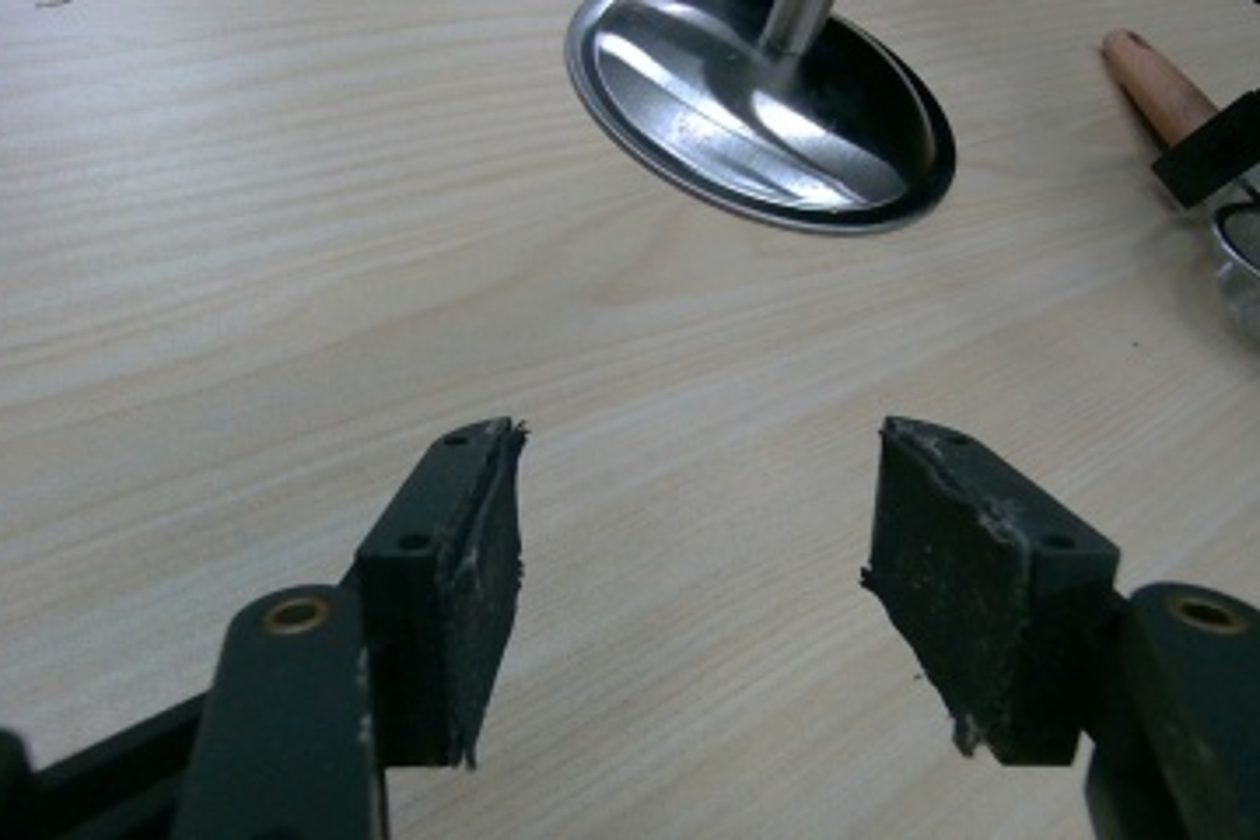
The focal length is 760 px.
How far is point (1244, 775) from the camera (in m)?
0.048
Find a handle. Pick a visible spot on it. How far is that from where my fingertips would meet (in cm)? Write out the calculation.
Where the fingertips would meet: pixel (702, 470), depth ≈ 11.4 cm
Handle: pixel (1160, 85), depth ≈ 34.5 cm
Ahead = object depth - fingertip depth = 34.5 - 11.4 = 23.1 cm
Right of the fingertips ≈ 23.0 cm
Down from the fingertips ≈ -16.1 cm
Distance = √(ahead² + right² + down²) = √(23.1² + 23.0² + (-16.1)²) = 36.4 cm
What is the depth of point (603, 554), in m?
0.165
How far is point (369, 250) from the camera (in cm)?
19.3
